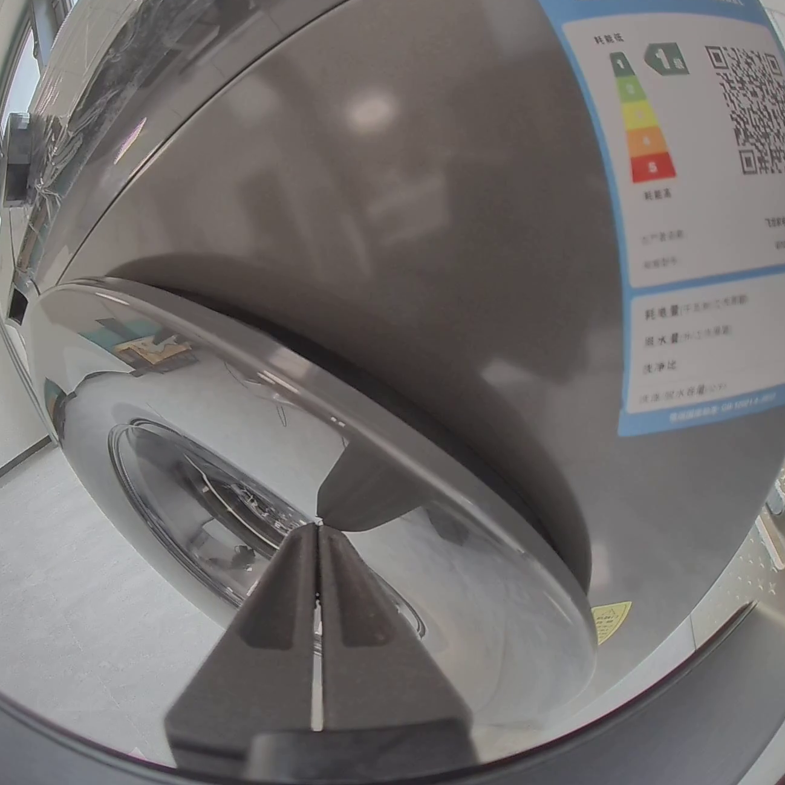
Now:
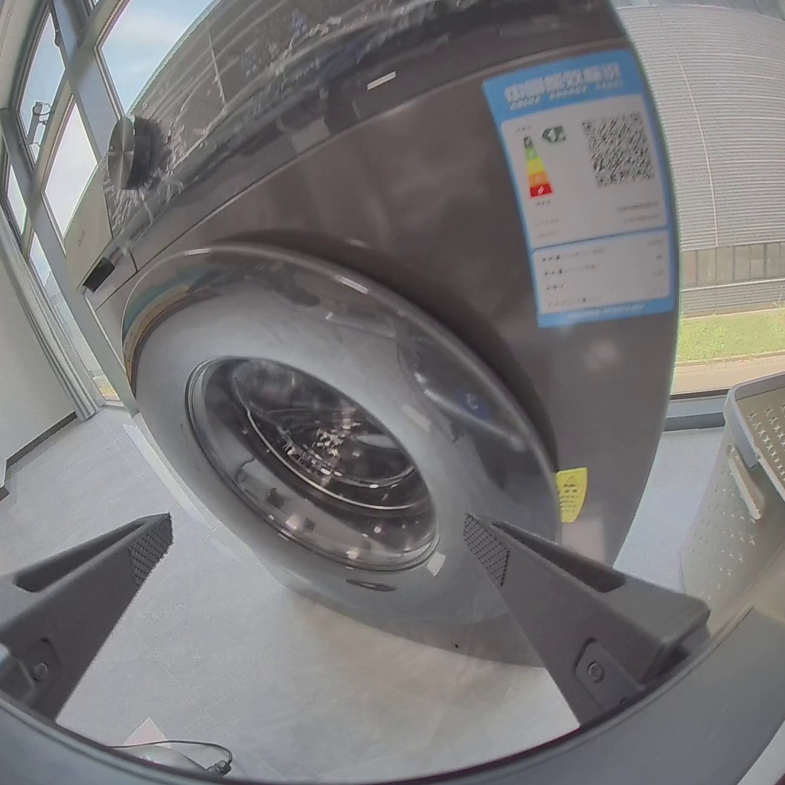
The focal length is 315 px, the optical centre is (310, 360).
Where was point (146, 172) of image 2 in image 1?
[27, 181]
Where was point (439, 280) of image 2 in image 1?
[437, 348]
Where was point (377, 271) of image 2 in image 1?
[317, 326]
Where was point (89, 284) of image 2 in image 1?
[13, 317]
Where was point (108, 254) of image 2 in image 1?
[17, 285]
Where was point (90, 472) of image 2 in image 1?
[61, 501]
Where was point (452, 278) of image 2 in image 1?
[463, 345]
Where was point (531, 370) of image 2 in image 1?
[586, 498]
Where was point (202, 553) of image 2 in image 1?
[167, 601]
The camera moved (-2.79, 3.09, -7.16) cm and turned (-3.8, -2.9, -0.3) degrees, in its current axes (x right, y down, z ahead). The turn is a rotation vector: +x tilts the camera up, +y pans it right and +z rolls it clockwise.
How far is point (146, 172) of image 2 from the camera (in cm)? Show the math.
Same point in image 1: (27, 181)
Lens distortion: too large to triangulate
Depth by eye: about 19.4 cm
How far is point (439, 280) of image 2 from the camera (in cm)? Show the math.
Same point in image 1: (437, 348)
Lens distortion: too large to triangulate
Depth by eye: about 14.2 cm
